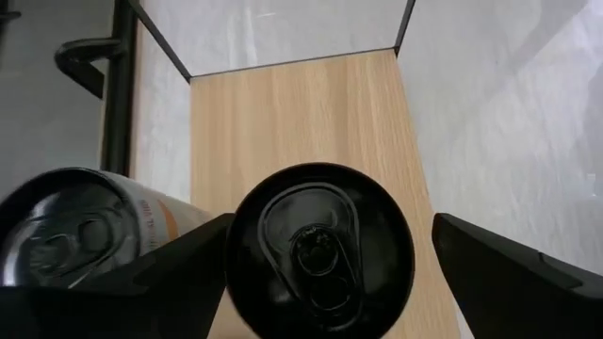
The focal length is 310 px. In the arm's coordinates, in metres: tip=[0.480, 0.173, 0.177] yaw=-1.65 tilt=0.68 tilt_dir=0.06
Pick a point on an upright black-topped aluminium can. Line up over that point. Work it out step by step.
Upright black-topped aluminium can: pixel (318, 247)
Where the gripper would land: (332, 225)
Offset right in the image ≈ -0.003 m
Offset up in the image ≈ -0.009 m
Image right, in the arm's axes = (cos(yaw), sin(yaw)) = (cos(-1.65), sin(-1.65)) = (-0.079, -0.997)
Image up, in the arm's axes = (-sin(yaw), cos(yaw)) = (0.997, -0.079)
Move = offset right × image right + offset up × image up = -0.003 × (-0.079, -0.997) + (-0.009) × (0.997, -0.079) = (-0.009, 0.004) m
Target = tip + move = (0.480, 0.173) + (-0.009, 0.004) = (0.471, 0.177) m
Distance to move = √((-0.009)² + 0.004²) = 0.010 m
Lined up before the move (within 0.02 m)? 0.010 < 0.02, so yes
